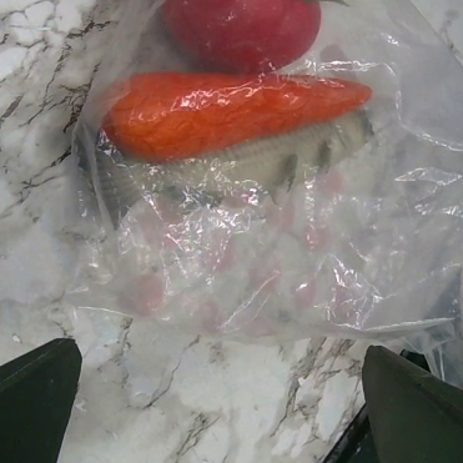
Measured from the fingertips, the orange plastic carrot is 0.111 meters away.
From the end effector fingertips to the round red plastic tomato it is 0.142 meters.
